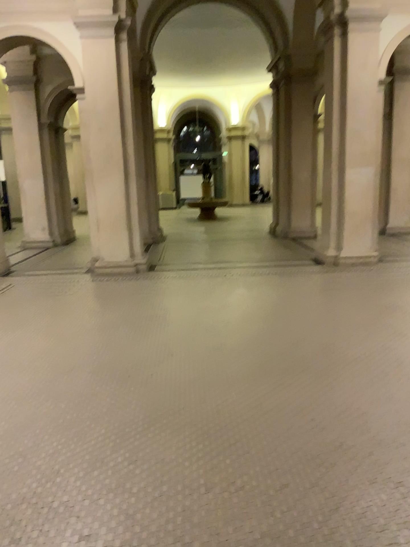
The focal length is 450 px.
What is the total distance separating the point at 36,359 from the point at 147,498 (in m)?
2.30

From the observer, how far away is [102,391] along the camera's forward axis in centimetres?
353

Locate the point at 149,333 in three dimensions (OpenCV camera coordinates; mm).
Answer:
(-576, 694, 4777)

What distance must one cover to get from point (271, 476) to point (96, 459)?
101cm

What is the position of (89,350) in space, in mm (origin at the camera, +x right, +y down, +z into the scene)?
(-1104, 800, 4371)

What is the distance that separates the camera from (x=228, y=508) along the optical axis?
2.22 meters

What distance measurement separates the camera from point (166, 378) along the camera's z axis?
373 centimetres

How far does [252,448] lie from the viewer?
2.70 metres

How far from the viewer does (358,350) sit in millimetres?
4207

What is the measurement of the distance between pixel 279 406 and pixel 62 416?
1529mm

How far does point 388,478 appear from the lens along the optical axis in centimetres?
241

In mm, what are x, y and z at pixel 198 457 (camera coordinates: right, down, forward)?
(-32, 1103, 2635)

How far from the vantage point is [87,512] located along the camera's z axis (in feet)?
7.28

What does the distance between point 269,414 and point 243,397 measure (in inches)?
12.1

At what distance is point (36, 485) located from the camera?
7.99 ft

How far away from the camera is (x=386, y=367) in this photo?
3818 mm
